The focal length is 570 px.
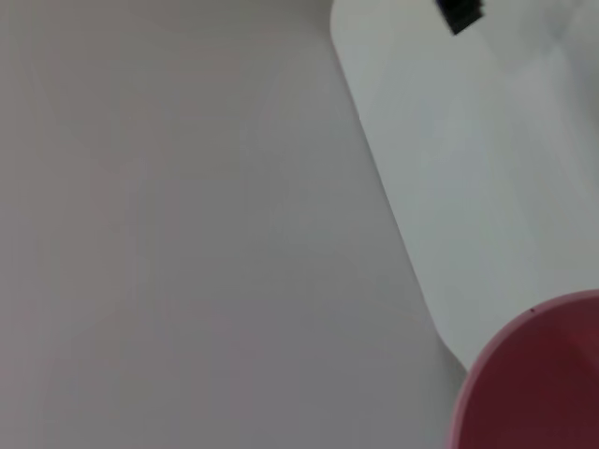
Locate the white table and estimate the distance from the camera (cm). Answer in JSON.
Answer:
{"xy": [487, 168], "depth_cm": 41.8}

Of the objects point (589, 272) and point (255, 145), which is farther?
point (255, 145)

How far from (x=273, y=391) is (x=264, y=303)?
0.07 metres

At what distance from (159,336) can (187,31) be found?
34.6 centimetres

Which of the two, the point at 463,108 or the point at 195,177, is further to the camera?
the point at 195,177

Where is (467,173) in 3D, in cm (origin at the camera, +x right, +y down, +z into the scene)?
(13.4, -4.1, 44.2)

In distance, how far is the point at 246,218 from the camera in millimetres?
524

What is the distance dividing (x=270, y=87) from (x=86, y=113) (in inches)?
7.74

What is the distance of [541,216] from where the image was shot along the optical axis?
0.37 m

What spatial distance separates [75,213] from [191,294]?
117mm

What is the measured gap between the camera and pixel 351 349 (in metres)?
0.48

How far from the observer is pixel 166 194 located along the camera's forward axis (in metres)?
0.51

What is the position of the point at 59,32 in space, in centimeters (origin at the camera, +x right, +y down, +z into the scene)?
(-23.1, -19.3, 57.0)

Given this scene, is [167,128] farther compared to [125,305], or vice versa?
[167,128]

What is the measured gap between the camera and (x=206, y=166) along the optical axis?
21.30 inches

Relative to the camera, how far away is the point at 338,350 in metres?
0.48

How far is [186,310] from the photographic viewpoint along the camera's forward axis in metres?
0.46

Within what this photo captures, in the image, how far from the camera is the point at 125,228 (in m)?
0.48
